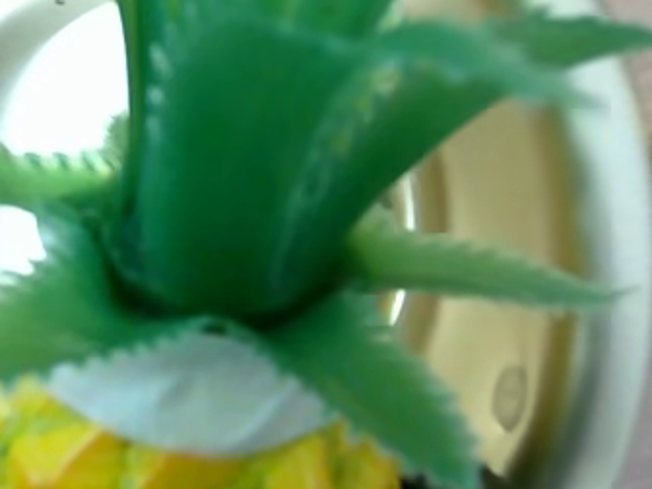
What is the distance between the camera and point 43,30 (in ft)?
0.539

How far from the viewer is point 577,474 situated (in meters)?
0.097

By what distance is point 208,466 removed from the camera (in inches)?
2.98

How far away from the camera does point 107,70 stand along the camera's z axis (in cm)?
16.6
